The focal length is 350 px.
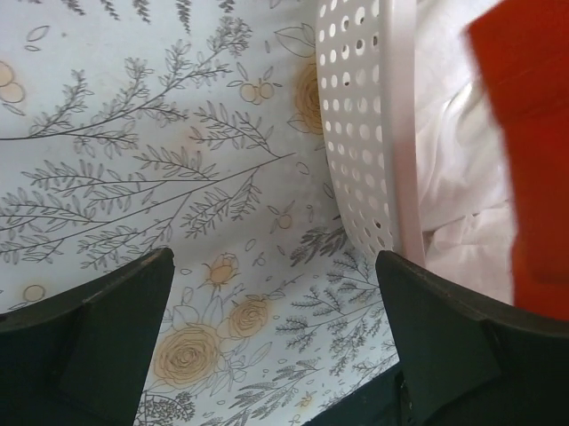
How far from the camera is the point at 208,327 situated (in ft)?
0.676

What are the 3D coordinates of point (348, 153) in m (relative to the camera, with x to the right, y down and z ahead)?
(0.035, -0.030, 0.170)

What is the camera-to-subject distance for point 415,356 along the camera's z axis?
109 millimetres

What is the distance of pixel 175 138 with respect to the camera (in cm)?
17.0

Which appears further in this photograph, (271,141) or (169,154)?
(271,141)

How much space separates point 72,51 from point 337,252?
18.4cm

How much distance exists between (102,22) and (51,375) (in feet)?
0.452

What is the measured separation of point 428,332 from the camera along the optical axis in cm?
10.0

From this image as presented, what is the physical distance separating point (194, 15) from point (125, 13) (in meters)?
0.030

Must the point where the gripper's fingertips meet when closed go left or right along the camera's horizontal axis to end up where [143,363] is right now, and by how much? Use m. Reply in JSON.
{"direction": "left", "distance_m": 0.045}

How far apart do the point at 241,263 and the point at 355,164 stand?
8.7cm

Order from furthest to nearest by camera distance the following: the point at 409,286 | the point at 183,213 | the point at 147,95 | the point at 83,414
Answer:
the point at 183,213 > the point at 147,95 > the point at 409,286 > the point at 83,414

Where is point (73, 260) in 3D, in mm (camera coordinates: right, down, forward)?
(-96, 21, 162)

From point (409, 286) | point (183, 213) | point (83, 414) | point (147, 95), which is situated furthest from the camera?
point (183, 213)

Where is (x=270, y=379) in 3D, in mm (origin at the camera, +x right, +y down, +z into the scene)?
(-5, 113, 240)

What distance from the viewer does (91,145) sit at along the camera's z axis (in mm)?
153

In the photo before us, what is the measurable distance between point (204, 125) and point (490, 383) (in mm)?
154

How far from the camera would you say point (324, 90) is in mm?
178

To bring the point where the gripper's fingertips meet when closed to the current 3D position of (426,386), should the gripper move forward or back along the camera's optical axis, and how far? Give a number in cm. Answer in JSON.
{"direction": "back", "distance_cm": 4.7}

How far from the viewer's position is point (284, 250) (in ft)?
0.714

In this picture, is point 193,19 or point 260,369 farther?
point 260,369

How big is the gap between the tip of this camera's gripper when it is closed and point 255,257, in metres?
0.061

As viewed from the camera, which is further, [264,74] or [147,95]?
[264,74]

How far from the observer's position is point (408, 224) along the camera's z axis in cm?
13.3

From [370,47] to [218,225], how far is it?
115 millimetres

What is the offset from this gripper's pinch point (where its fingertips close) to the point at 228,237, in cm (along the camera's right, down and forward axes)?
(-2.7, -0.6, 4.8)

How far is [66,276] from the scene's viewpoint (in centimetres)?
16.2
